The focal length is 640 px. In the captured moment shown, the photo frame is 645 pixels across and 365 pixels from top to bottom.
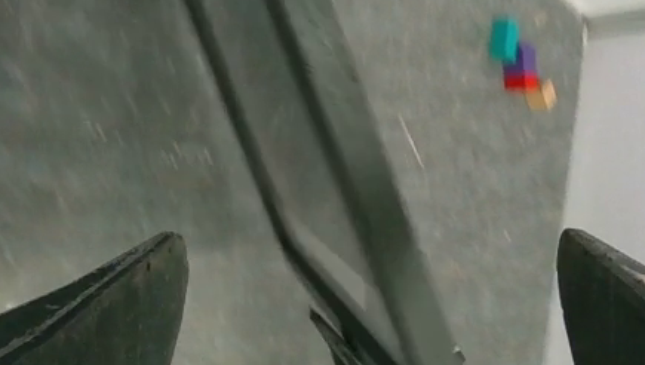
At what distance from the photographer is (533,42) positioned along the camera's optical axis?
0.883 meters

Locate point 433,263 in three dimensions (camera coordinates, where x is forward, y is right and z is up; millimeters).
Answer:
(738, 130, -94)

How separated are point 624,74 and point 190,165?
0.749m

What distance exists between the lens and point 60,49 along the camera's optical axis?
1.487 ft

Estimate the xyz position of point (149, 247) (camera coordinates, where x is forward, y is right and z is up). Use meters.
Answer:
(0.135, -0.035, -0.013)

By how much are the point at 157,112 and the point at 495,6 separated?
50.5 centimetres

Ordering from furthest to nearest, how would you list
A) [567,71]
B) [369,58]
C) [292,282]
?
[567,71] > [369,58] > [292,282]

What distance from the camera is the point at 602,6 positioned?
96.8 centimetres

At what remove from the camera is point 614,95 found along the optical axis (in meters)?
0.971

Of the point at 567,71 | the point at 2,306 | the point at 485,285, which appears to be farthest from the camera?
the point at 567,71

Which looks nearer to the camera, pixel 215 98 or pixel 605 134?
pixel 215 98

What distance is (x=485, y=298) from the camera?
810mm

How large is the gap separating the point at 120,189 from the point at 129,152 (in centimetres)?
2.8

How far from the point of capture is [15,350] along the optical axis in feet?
0.282

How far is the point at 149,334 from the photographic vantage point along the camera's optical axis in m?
0.127

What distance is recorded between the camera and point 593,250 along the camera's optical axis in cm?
12.2

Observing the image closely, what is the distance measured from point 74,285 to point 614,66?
1030 millimetres

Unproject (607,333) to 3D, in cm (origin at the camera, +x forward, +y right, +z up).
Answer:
(11.3, 5.2, -2.7)

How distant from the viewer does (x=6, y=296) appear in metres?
0.436

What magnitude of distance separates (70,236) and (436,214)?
41.4 cm

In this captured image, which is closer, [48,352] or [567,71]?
[48,352]

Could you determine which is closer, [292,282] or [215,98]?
[215,98]

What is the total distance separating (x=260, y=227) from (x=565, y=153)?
0.579m
